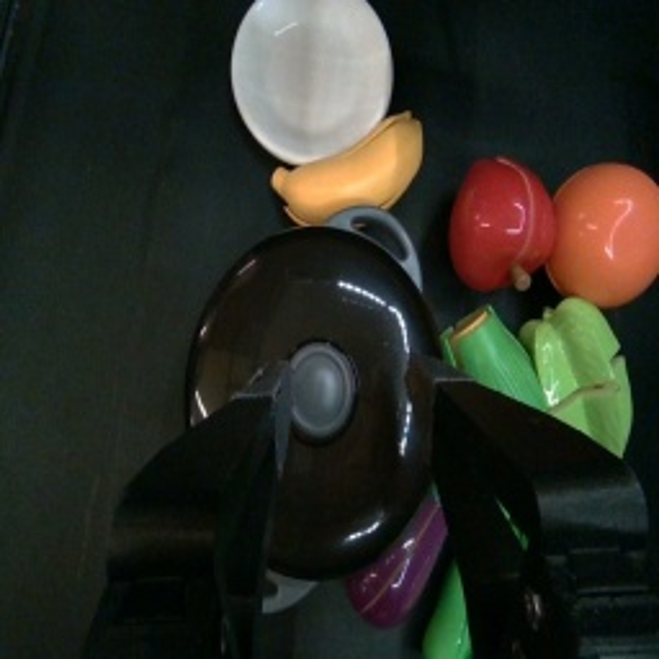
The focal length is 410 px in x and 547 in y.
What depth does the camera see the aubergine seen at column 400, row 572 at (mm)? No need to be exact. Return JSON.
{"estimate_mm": 186}
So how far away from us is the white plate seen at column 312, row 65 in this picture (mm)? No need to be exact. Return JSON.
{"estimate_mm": 253}
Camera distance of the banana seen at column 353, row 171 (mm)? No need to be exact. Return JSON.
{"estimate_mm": 222}
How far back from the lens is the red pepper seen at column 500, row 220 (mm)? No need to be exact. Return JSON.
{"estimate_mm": 204}
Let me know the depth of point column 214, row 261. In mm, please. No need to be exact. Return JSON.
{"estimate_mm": 240}
